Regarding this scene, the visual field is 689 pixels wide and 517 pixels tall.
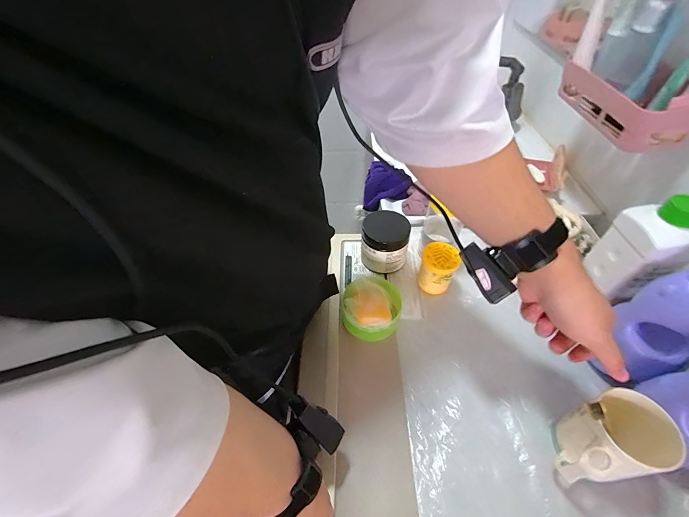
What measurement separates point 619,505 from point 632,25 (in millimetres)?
724

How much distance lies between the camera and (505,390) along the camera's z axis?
470 mm

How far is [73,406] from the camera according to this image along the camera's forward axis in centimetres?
14.7

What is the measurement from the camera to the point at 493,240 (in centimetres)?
34.5

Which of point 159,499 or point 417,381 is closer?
point 159,499

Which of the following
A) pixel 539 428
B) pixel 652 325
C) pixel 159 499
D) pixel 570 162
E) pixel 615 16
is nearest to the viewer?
pixel 159 499

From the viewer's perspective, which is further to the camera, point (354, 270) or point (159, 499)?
point (354, 270)

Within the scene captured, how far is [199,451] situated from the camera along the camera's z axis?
0.20 meters

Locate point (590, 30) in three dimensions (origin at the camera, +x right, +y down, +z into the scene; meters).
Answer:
(0.451, -0.417, 0.578)

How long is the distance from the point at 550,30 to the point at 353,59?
3.902 ft

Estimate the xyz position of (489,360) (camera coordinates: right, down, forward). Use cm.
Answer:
(23.0, 16.3, 50.3)

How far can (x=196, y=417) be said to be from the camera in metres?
0.21

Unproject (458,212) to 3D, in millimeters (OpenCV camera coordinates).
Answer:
(130, -53, 362)

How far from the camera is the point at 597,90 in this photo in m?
0.55

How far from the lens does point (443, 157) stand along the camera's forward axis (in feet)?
1.00

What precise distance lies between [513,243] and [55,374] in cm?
36.6

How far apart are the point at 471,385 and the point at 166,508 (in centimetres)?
41.7

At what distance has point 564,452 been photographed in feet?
1.31

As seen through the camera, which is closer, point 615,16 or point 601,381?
point 601,381

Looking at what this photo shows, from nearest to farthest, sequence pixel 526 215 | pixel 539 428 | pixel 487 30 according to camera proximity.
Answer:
1. pixel 487 30
2. pixel 526 215
3. pixel 539 428

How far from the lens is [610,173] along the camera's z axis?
2.138ft

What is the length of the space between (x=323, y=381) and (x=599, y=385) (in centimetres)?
41.2

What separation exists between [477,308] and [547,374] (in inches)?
5.62
